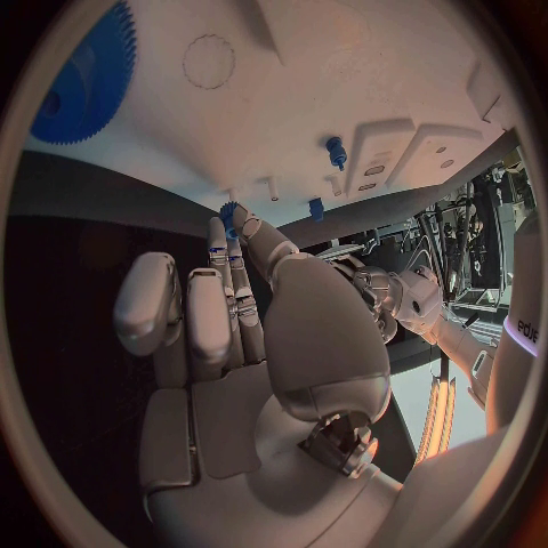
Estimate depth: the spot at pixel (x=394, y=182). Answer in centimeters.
15.7
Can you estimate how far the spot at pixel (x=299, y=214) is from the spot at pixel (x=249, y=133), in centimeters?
17.7
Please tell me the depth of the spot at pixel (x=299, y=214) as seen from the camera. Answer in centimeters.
25.1
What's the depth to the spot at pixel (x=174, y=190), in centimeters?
11.7
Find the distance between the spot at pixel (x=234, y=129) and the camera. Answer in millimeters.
81
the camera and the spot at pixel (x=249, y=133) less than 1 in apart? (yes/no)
no
